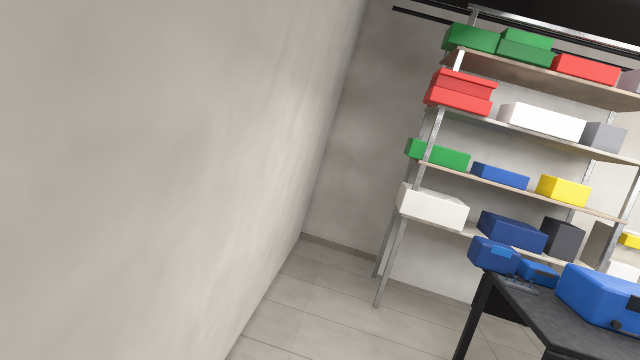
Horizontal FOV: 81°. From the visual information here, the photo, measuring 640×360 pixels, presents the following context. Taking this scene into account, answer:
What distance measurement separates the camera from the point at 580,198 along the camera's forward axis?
10.101 ft

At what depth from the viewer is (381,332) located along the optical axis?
3029 millimetres

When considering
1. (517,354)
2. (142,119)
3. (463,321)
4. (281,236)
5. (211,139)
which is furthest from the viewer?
(463,321)

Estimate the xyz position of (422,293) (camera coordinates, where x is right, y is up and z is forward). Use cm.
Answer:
(110.5, -122.3, 406.7)

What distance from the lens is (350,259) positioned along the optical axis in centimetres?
445.3

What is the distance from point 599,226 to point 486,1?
95.09 inches

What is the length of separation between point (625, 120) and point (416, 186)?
271.9 cm

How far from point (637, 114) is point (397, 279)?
3130 mm

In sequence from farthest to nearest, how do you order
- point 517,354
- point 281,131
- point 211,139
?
point 517,354
point 281,131
point 211,139

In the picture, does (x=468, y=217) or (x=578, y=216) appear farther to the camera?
(x=578, y=216)

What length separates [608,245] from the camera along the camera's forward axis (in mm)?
3096

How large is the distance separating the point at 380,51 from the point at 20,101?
4206 mm

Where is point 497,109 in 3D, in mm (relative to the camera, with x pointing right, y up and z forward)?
(1750, 695, 3720)

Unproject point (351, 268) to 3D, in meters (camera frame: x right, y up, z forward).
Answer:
(0.349, -0.982, 4.185)

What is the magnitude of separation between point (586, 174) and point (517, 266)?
165.3 cm

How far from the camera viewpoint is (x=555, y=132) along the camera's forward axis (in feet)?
9.770

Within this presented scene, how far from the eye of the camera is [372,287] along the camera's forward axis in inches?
151.33

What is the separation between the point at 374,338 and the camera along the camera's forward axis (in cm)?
291.2

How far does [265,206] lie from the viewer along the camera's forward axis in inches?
80.73

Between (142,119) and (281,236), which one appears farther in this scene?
(281,236)

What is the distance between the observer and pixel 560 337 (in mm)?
1828

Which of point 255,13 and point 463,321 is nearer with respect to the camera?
point 255,13

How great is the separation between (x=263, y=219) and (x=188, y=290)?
2.941 feet
